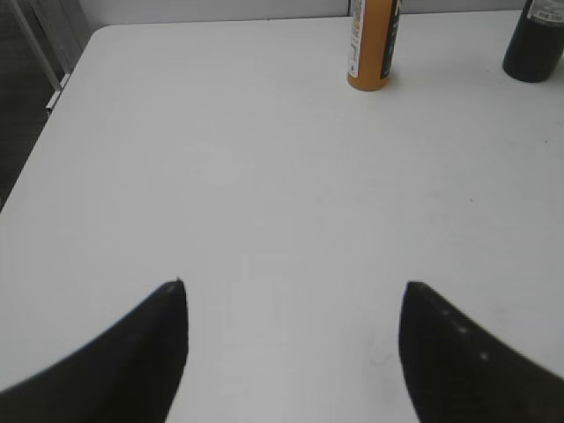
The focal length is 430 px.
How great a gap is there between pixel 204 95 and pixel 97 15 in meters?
0.254

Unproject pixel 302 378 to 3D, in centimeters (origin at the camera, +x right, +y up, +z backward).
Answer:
(1.5, -12.8, -30.8)

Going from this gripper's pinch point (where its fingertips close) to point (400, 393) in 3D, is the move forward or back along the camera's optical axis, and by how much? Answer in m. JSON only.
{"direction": "forward", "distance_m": 0.180}

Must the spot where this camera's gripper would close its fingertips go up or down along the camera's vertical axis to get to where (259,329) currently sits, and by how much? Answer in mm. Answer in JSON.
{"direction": "down", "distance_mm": 70}

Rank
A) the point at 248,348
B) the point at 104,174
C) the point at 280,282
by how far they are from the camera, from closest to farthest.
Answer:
the point at 248,348 → the point at 280,282 → the point at 104,174

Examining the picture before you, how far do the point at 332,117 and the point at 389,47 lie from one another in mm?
102

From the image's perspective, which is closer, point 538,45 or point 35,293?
point 35,293

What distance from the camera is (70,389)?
70 mm

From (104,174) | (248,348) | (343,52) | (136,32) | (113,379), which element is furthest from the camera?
(136,32)

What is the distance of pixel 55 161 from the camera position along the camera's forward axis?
463mm

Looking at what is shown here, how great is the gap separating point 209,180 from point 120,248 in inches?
4.20

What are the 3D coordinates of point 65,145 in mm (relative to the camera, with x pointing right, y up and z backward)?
(-237, 56, -478)

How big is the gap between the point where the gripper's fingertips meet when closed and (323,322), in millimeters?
226

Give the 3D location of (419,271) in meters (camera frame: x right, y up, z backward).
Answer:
(0.115, -0.062, -0.362)

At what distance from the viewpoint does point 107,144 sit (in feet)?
1.565

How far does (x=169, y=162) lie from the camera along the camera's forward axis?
456mm

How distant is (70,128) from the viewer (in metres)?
0.498

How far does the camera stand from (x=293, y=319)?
33.7 cm

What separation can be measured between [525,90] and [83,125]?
20.53 inches

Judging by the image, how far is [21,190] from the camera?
17.18 inches

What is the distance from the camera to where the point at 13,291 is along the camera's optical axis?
1.189 ft

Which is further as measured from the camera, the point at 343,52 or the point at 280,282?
the point at 343,52

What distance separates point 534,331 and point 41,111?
5.473 feet

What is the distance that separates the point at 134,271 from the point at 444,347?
32.4 cm

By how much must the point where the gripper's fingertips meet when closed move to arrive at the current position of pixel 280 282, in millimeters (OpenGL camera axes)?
(-3, -39, -238)

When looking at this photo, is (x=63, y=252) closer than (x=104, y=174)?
Yes

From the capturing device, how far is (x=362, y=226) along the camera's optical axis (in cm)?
39.4
